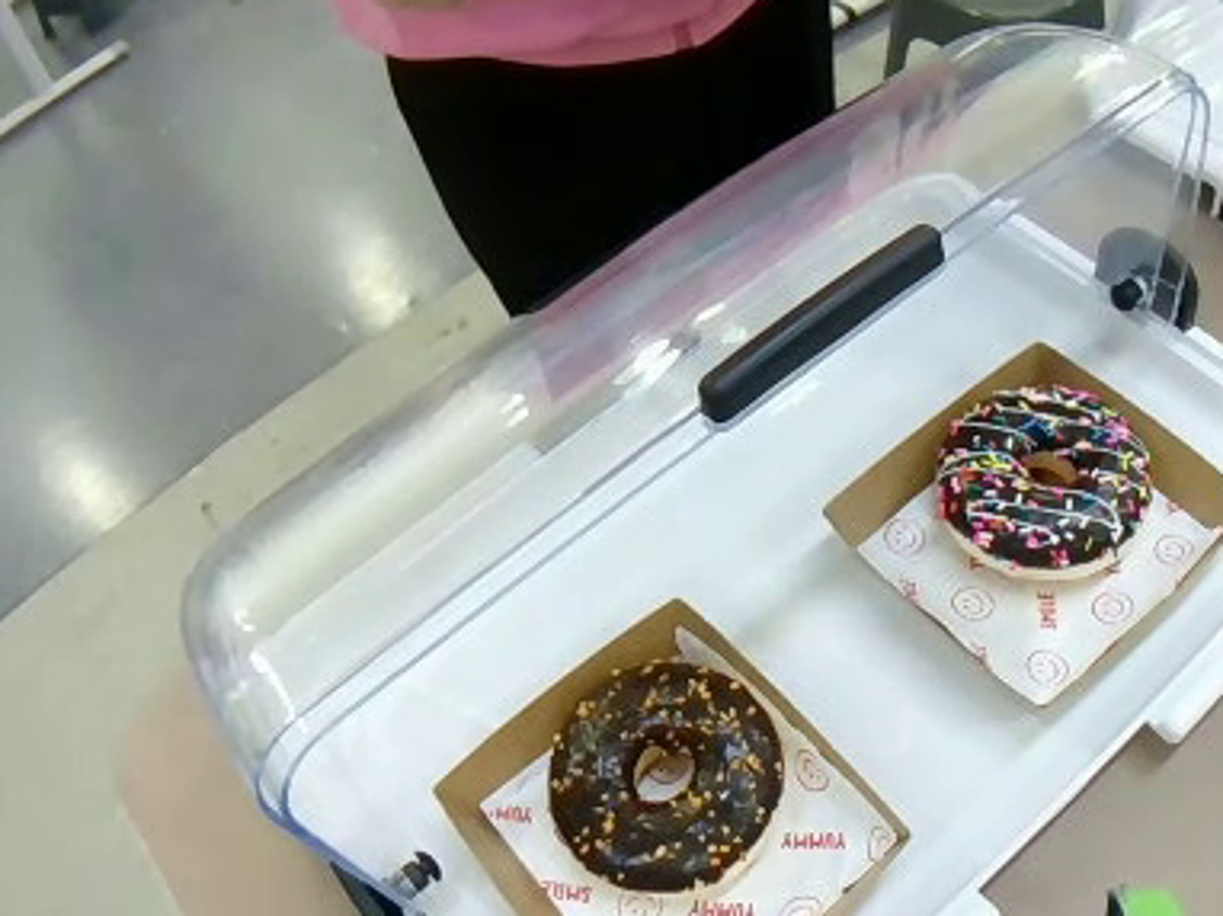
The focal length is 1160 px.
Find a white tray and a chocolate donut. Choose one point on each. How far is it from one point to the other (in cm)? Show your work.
White tray: at (715, 523), depth ≈ 52.6 cm
Chocolate donut: at (667, 706), depth ≈ 44.3 cm
Gap across the image ≈ 7.6 cm
Depth gap = 52.6 - 44.3 = 8.3 cm
Total distance = √(gap across the image² + depth gap²) = √(7.6² + 8.3²) = 11.3 cm
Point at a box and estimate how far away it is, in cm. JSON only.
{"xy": [517, 744], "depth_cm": 46.2}
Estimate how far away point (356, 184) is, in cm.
209.8
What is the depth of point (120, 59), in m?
2.527
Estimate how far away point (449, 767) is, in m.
0.476
